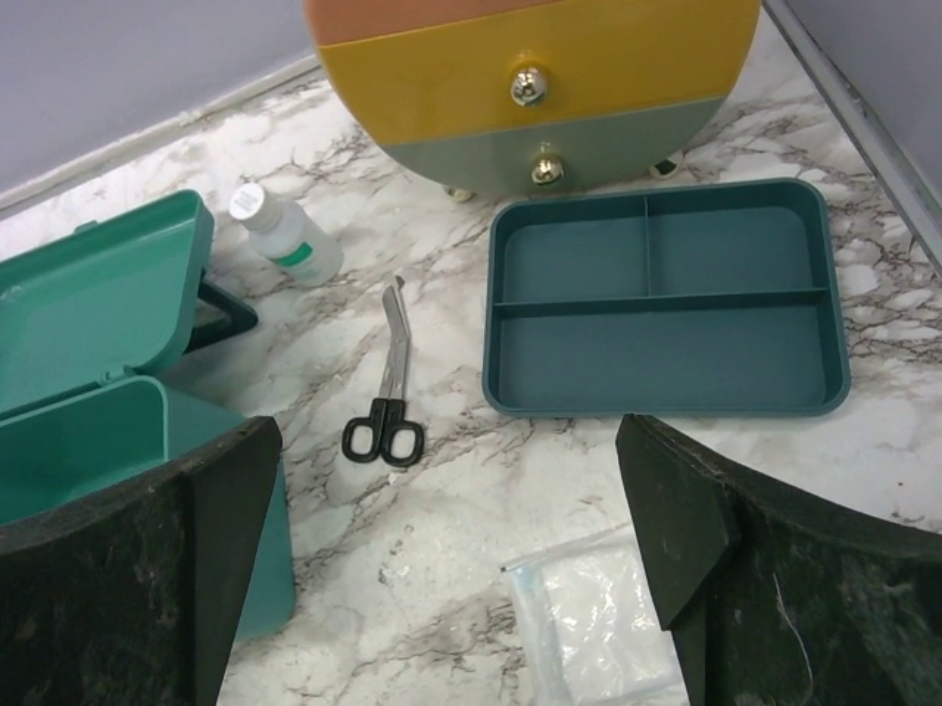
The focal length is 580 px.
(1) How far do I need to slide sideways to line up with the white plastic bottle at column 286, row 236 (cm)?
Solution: Close to 12.3 cm to the left.
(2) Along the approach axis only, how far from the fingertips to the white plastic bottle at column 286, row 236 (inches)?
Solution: 9.8 in forward.
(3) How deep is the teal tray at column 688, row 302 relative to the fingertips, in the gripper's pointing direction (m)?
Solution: About 0.182 m along the axis.
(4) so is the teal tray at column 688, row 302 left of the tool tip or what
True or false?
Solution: false
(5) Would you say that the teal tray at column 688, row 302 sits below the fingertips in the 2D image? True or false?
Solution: False.
